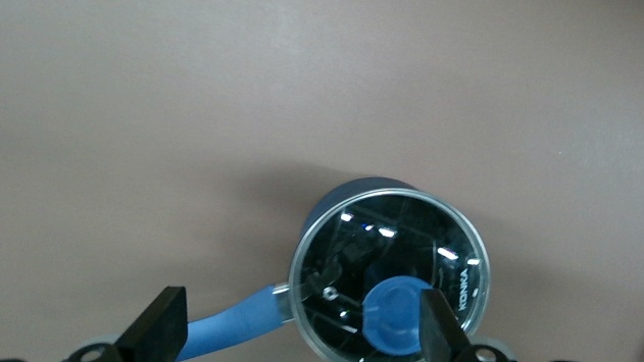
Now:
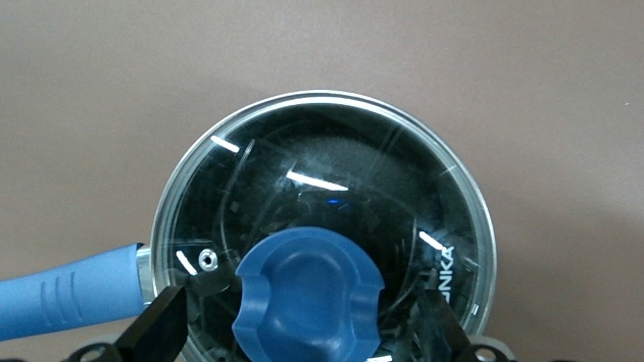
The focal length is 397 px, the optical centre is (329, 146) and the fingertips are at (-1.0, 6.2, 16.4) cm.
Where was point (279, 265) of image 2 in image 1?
[383, 296]
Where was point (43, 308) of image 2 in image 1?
[230, 332]
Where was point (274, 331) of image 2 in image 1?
[383, 329]
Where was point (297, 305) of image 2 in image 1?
[393, 314]
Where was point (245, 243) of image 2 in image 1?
[346, 278]
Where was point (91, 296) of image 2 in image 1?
[254, 320]
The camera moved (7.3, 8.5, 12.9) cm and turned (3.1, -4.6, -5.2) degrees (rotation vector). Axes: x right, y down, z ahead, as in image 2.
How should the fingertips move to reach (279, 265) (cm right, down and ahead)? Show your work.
In image 1: (383, 296)
Lens distortion: small
Without the rotation = (383, 296) rotated by (-3.1, 4.6, 5.2) degrees = (402, 329)
Parallax in x = 402 - 279 = 123 px
Pixels from centre = 402 - 329 = 73 px
Depth = (focal length * move right - pixels from centre * move ahead) / parallax = (397 * 7.3 - 73 * 12.9) / 123 = (2898.1 - 941.7) / 123 = 1956.4 / 123 = 15.9 cm
Right of the camera = (x - centre x) * depth / focal length = (279 - 329) * 15.9 / 397 = -2.0 cm
Down from the camera = (y - centre y) * depth / focal length = (265 - 146) * 15.9 / 397 = 4.8 cm
From the fingertips = (right, down, depth) - fingertips = (-2.0, 4.8, 15.9) - (-1.0, 6.2, 16.4) = (-1.0, -1.4, -0.5) cm
Would closing now pinch that exact spot? maybe
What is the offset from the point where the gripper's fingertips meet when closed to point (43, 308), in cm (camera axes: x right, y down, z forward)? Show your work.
In image 1: (230, 332)
Lens distortion: small
Without the rotation = (230, 332) rotated by (-3.1, 4.6, 5.2) degrees = (244, 347)
Parallax in x = 244 - 43 = 201 px
Pixels from centre = 244 - 329 = -85 px
Depth = (focal length * move right - pixels from centre * move ahead) / parallax = (397 * 7.3 - (-85) * 12.9) / 201 = (2898.1 - (-1096.5)) / 201 = 3994.6 / 201 = 19.9 cm
Right of the camera ~ -14.5 cm
Down from the camera ~ 8.2 cm
From the fingertips = (right, down, depth) - fingertips = (-14.5, 8.2, 19.9) - (-1.0, 6.2, 16.4) = (-13.5, 2.0, 3.5) cm
Would closing now pinch that exact spot? no
